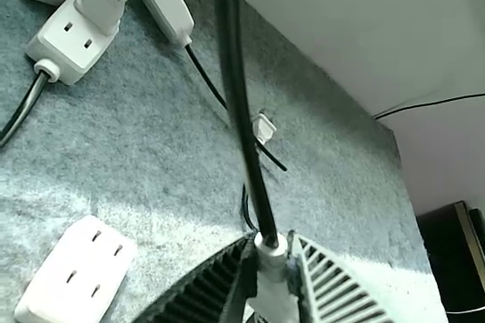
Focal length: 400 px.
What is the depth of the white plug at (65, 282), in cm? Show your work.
Real span ≈ 3.2 cm
Edges: (40, 267), (107, 308)
Span in the image = √((107 - 40)² + (308 - 267)²) = 79 px
Distance from the camera = focal length × real span / span in the image = 400 × 3.2 / 79 = 16.2 cm
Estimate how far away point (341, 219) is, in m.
0.43
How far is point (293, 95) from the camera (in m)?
0.46
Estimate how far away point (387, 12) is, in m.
0.49
